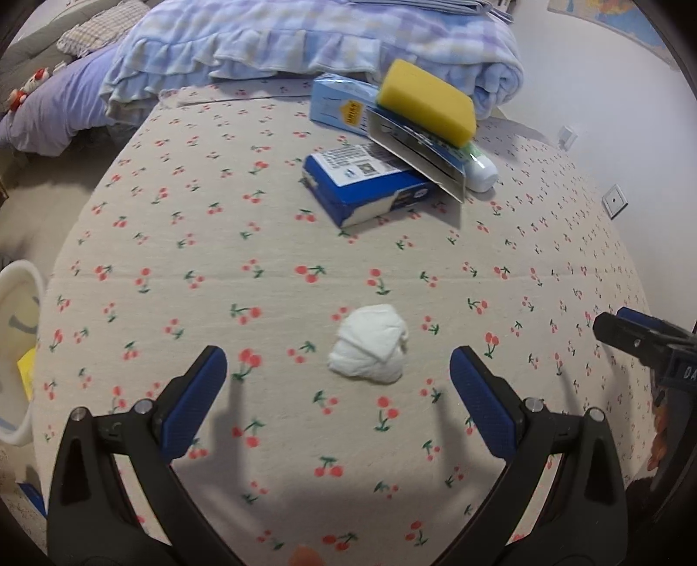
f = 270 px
Which is the more distant of pixel 546,180 and the yellow sponge near 427,102?
pixel 546,180

What distance separates pixel 424,417 from the camera?
126 millimetres

In this picture, how far from the camera is pixel 453,413?
128 millimetres

Need depth of the crumpled tissue near 370,344 from the camera.
123 millimetres

In this picture, how far from the camera is the bottle near 479,168?
216 millimetres

Is pixel 220,321 more than 60 millimetres from where the picture was taken?
yes

Along the viewing direction, how far away is pixel 444,76?
248 millimetres

